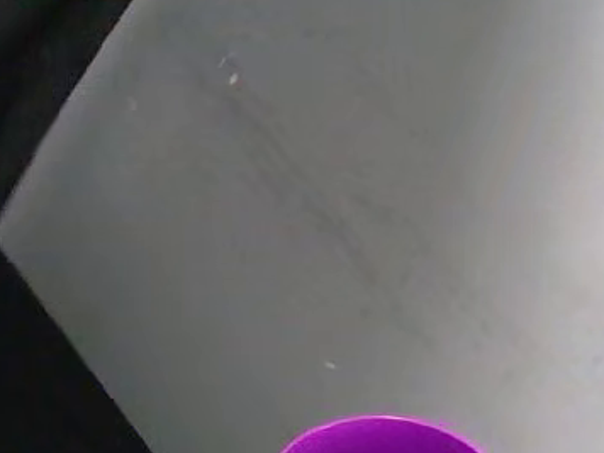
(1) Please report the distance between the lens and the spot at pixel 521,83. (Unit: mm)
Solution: approximately 677 millimeters
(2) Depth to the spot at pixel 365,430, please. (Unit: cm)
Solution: approximately 15.2 centimeters
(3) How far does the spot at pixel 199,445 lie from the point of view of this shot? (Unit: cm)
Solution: approximately 78.1 centimeters
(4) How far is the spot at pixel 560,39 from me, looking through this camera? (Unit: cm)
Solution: approximately 66.7 centimeters
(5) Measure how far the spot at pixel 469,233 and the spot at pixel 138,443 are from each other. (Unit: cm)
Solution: approximately 39.2 centimeters
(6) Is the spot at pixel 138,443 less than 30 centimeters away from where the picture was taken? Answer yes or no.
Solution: no
